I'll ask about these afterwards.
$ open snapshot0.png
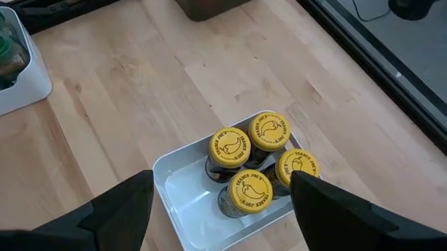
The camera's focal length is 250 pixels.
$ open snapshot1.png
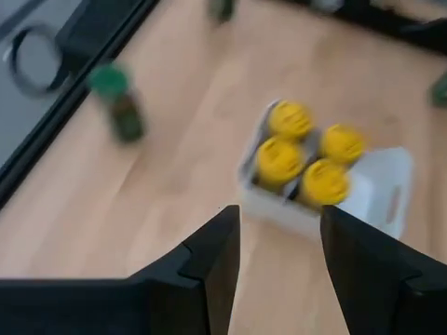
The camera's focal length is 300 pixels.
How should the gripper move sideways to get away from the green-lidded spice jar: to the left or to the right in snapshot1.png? Right
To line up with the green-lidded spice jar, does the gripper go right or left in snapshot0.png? Left
